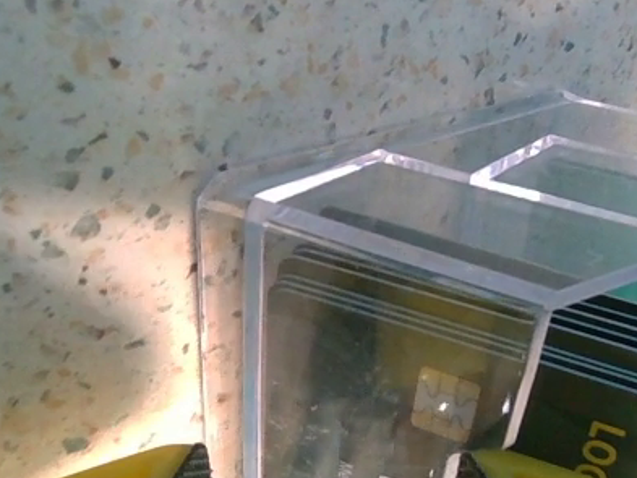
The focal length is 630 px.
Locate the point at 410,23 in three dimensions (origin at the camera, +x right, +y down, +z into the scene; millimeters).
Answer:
(15, -36, 104)

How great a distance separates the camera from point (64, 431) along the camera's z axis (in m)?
0.091

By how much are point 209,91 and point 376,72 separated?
0.032 meters

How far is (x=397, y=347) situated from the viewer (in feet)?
0.288

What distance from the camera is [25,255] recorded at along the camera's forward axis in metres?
0.076

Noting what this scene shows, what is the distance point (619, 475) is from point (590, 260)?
2.8 cm

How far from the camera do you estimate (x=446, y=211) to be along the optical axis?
96 millimetres

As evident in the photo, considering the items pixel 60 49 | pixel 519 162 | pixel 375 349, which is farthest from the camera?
pixel 519 162

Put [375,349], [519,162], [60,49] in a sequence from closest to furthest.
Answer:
[60,49] < [375,349] < [519,162]

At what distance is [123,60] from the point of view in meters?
0.075

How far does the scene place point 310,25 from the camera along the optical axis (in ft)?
0.298

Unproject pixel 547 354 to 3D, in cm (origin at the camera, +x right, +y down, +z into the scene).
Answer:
(2.9, 1.5, 7.9)

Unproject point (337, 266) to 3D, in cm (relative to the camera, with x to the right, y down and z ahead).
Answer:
(0.3, 0.4, 8.9)

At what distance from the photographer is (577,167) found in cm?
11.6

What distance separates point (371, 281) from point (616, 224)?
0.040 metres

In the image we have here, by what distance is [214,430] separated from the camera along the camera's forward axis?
11.3 centimetres

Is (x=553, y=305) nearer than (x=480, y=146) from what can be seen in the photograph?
Yes

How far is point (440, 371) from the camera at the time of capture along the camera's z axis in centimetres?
8.6

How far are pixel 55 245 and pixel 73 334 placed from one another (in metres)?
0.014

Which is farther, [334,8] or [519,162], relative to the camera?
[519,162]

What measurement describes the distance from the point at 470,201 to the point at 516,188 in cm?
1.1

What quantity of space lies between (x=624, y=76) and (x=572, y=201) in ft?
0.267

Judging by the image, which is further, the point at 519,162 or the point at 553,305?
the point at 519,162
